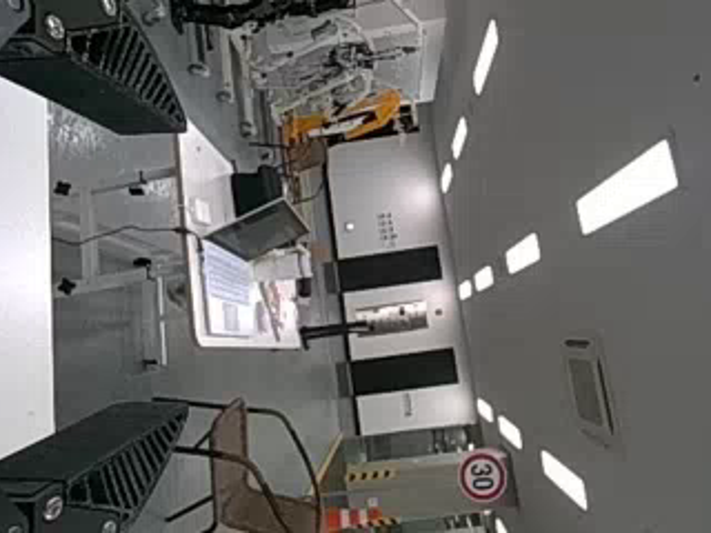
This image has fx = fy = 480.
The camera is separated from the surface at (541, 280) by 4918 mm.
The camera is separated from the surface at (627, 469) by 3530 mm.
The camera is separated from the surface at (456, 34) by 6769 mm.
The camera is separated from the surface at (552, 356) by 4873 mm.
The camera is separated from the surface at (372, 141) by 8725 mm.
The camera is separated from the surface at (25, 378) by 509 mm.
